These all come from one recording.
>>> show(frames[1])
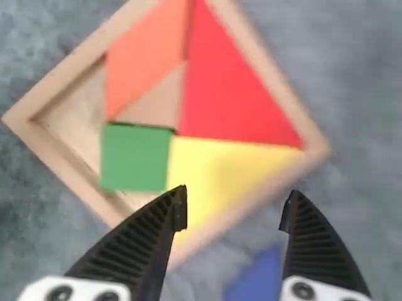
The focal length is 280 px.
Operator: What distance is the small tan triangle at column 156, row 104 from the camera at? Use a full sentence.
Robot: In this image, the depth of the small tan triangle at column 156, row 104 is roughly 5.6 inches.
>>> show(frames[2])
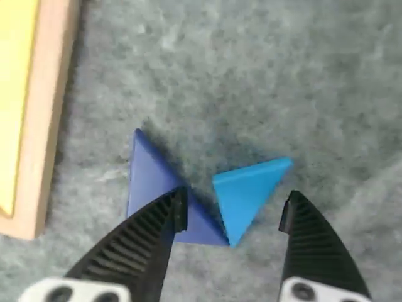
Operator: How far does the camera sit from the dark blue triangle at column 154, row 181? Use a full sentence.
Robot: Relative to the camera, the dark blue triangle at column 154, row 181 sits at a depth of 4.9 inches.
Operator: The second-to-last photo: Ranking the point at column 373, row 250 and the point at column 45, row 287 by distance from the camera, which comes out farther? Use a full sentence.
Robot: From the camera's viewpoint, the farther of the point at column 373, row 250 and the point at column 45, row 287 is the point at column 373, row 250.
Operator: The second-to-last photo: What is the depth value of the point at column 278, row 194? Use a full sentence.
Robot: The point at column 278, row 194 lies at roughly 6.9 inches from the camera.
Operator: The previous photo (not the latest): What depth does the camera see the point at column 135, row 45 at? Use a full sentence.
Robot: Along the camera's viewing axis, the point at column 135, row 45 is 5.3 inches out.
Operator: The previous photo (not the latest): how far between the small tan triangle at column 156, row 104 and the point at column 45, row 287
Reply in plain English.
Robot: Straight-line distance, the small tan triangle at column 156, row 104 to the point at column 45, row 287: 3.6 inches.
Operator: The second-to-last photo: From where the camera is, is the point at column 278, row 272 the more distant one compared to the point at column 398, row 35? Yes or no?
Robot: yes
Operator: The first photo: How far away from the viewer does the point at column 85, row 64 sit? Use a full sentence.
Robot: The camera sees the point at column 85, row 64 at a depth of 5.4 inches.
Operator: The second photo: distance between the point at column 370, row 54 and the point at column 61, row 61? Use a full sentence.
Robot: Taking depth into account, the point at column 370, row 54 and the point at column 61, row 61 are 4.7 inches apart.
